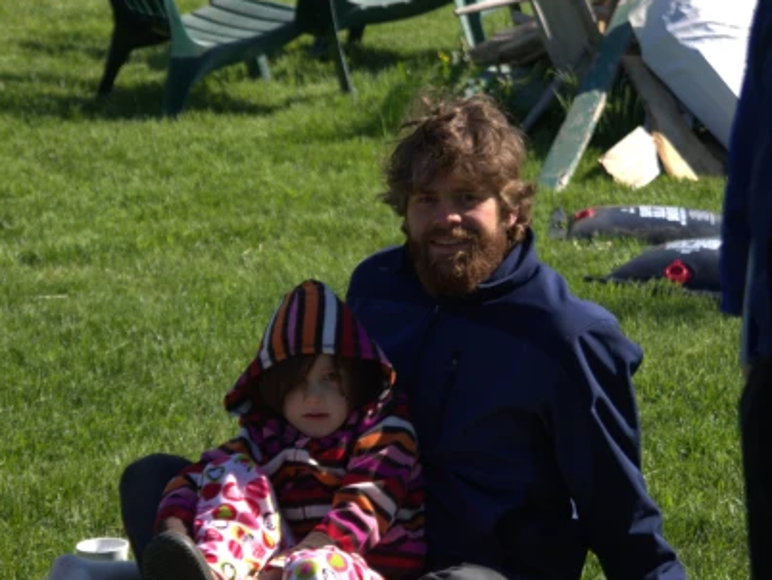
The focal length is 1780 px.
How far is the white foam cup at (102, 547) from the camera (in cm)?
448.0
